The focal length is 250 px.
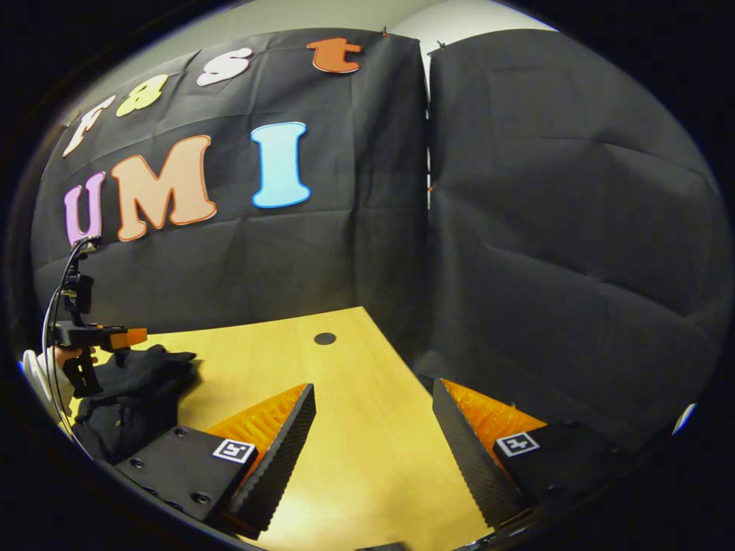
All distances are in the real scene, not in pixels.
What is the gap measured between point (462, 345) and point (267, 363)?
651mm

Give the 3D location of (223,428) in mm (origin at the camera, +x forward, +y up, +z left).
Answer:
(77, -75, 64)

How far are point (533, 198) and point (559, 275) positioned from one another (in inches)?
8.77

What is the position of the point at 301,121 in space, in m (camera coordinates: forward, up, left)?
(0.639, 0.562, 0.203)

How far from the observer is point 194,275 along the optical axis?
63.5 centimetres

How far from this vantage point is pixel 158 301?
0.595 meters

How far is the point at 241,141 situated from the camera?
1.944ft

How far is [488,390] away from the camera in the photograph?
69.2cm

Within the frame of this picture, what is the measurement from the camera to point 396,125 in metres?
0.741

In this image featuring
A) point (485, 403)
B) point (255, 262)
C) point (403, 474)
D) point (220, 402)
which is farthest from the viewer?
point (255, 262)

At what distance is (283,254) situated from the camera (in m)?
0.727

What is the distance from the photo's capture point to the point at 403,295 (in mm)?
928

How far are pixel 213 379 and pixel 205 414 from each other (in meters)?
0.113

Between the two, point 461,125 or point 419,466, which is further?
point 461,125

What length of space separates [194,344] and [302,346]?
328 millimetres

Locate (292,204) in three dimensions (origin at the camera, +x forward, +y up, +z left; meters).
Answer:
(0.699, 0.242, 0.220)

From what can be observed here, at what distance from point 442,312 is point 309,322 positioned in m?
0.505

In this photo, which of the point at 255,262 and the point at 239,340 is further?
the point at 255,262

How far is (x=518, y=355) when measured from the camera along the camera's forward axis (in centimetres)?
59.0

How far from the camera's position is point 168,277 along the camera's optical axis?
23.59 inches

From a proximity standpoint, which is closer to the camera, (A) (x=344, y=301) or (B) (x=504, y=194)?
(B) (x=504, y=194)

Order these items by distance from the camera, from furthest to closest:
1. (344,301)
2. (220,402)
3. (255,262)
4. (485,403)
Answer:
(344,301)
(255,262)
(220,402)
(485,403)

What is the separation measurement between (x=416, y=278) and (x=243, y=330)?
2.082ft
